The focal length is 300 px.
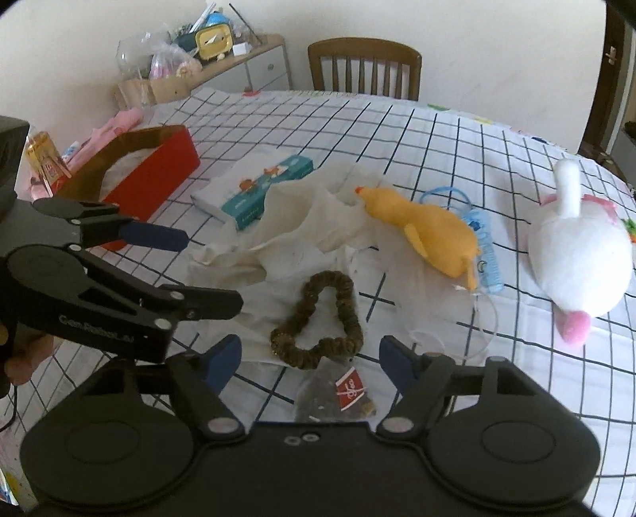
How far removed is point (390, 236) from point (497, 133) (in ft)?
1.038

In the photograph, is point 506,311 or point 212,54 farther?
point 212,54

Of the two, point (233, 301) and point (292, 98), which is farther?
point (292, 98)

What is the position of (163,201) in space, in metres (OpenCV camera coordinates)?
(-0.188, -0.089, 0.337)

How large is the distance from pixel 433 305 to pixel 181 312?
0.542 feet

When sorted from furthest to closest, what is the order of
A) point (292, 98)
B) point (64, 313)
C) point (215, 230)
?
point (292, 98), point (215, 230), point (64, 313)

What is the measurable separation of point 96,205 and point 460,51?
3.807 feet

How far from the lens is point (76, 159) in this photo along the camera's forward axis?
0.528 m

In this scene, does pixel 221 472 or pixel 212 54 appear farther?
pixel 212 54

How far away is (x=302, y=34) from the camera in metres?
0.903

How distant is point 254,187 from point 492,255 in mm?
231

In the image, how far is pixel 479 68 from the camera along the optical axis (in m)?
0.758

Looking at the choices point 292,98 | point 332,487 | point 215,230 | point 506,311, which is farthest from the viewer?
point 292,98

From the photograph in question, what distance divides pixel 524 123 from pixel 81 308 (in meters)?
1.323

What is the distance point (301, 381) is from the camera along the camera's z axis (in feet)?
0.610

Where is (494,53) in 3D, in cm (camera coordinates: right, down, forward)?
(64.7, -77.3, 68.2)

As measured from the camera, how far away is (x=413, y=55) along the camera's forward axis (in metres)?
0.709

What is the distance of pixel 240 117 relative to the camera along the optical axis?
1.520ft

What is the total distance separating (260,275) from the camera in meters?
0.207

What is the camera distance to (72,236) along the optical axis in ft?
0.412

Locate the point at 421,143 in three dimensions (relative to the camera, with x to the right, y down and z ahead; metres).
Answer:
(0.145, -0.168, 0.346)

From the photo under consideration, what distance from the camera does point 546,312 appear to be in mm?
185

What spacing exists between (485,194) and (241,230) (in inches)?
10.28
